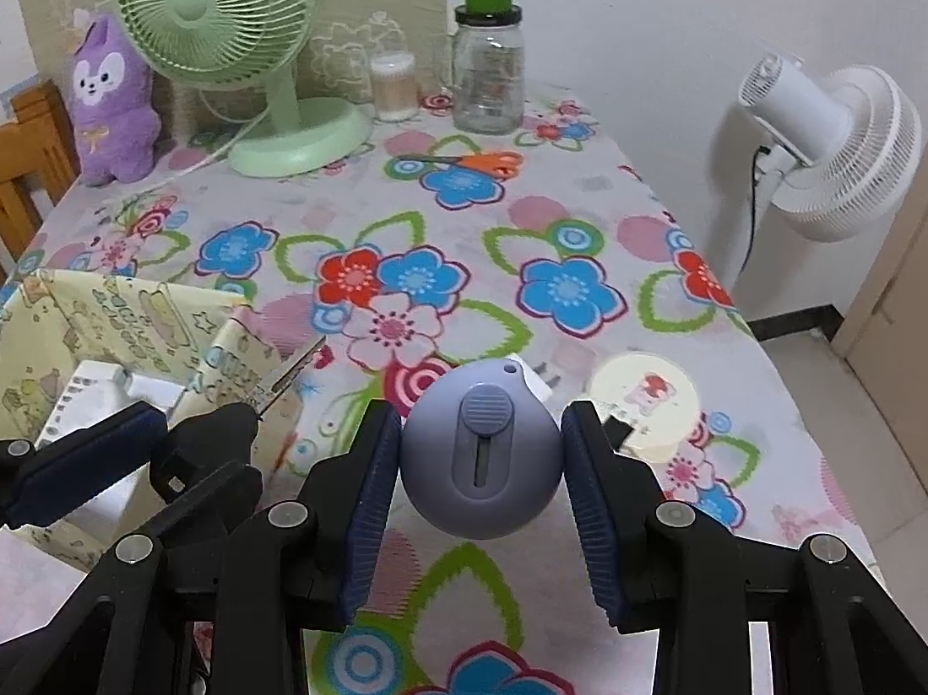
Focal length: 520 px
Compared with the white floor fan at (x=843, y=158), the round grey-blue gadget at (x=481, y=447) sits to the left in the photo.
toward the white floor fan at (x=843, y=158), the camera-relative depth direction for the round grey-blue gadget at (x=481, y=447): farther
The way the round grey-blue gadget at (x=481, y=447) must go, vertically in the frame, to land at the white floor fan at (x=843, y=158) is up.
